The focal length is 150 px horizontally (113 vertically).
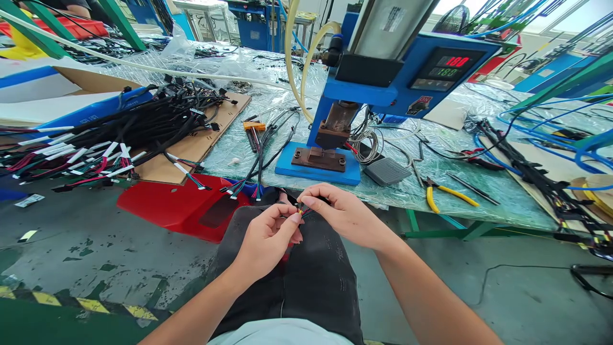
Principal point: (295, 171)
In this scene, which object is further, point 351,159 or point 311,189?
point 351,159

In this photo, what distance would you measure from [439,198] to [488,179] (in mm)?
207

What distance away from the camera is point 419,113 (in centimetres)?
22.7

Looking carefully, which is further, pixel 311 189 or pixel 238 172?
pixel 238 172

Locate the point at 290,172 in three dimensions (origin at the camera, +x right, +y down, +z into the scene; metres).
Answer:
(-0.011, 0.003, 0.353)

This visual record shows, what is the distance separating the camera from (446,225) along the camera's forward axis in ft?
3.80

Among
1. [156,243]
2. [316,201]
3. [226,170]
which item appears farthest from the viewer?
[156,243]

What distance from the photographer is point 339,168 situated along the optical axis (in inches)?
13.84

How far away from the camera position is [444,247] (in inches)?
40.87

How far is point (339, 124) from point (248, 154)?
253 mm

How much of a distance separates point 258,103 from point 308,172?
1.517 feet

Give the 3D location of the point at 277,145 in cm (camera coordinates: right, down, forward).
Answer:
(-5.1, -10.0, 42.9)

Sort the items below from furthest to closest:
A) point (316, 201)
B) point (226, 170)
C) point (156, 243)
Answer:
point (156, 243) > point (226, 170) > point (316, 201)

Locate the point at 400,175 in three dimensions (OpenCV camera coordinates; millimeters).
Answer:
(258, 11, 365)

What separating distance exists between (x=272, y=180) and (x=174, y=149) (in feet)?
0.87

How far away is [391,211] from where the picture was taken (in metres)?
1.17

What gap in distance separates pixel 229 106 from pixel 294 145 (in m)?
0.34

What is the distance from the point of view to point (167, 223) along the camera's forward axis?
1.777 feet

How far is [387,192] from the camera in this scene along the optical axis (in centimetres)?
35.7

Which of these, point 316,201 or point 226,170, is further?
point 226,170

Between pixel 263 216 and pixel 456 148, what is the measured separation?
675mm

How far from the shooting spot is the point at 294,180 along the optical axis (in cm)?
34.9

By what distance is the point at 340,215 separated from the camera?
189 millimetres
